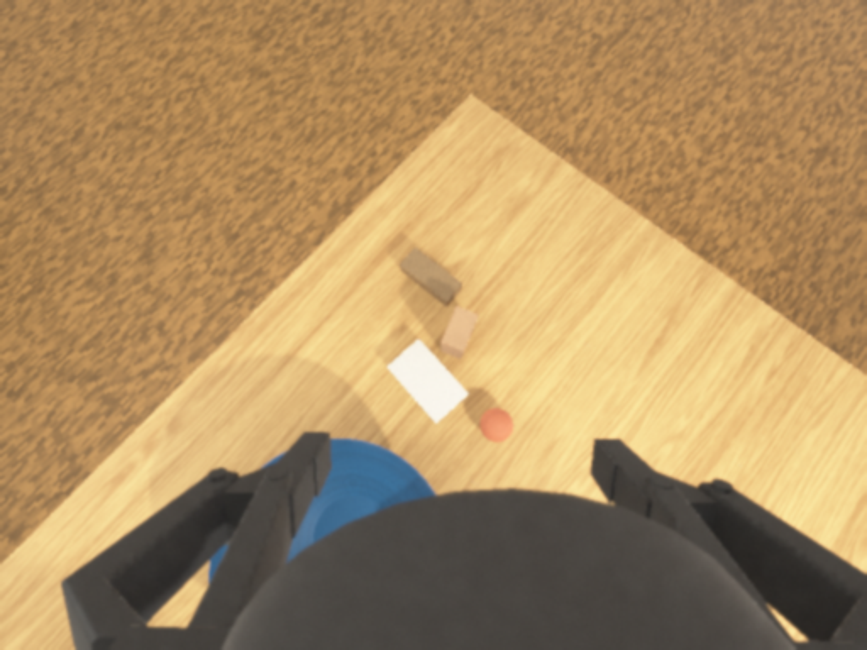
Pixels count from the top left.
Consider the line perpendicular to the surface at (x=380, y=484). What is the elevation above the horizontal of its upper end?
about 50 degrees
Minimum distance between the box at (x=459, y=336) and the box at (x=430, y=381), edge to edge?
about 0.011 meters
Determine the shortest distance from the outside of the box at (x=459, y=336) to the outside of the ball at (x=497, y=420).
about 0.062 meters
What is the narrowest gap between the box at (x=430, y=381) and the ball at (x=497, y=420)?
about 0.025 meters
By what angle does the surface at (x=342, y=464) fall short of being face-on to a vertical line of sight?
about 46 degrees
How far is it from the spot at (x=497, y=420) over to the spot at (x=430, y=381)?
about 0.078 meters
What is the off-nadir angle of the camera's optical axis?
about 13 degrees
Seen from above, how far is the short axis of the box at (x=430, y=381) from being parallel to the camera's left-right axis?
about 38 degrees
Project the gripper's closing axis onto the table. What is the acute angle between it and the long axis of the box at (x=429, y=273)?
about 39 degrees
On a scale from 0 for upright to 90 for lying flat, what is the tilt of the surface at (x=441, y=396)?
about 90 degrees
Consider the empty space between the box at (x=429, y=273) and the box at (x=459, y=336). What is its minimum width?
about 0.017 meters
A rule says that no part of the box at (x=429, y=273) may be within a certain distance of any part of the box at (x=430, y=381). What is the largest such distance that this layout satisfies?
about 0.051 meters
